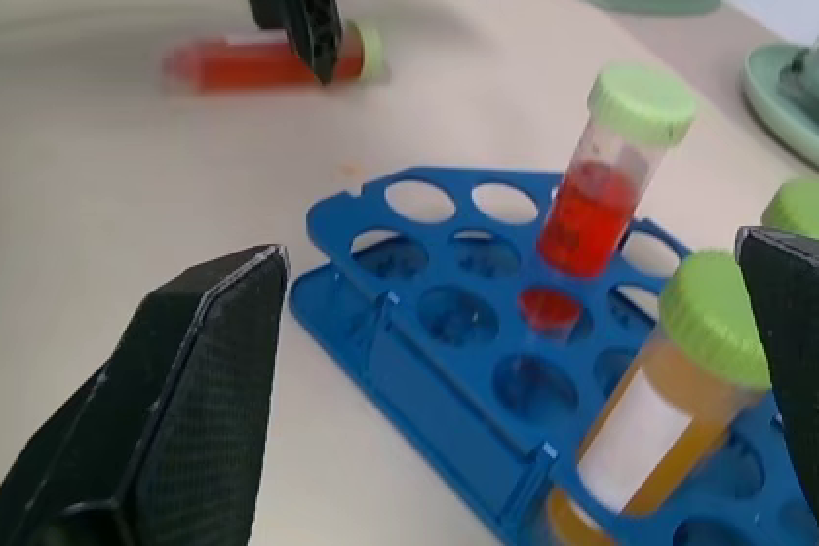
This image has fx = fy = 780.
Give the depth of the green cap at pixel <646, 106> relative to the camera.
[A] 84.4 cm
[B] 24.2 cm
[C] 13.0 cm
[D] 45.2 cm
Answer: B
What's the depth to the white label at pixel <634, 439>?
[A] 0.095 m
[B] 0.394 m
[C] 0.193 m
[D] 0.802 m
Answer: C
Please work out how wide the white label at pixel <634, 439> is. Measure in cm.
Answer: 1.6 cm
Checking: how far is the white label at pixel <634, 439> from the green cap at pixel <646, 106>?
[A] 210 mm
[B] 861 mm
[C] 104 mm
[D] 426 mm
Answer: C
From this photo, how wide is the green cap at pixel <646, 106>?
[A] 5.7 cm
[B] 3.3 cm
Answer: B
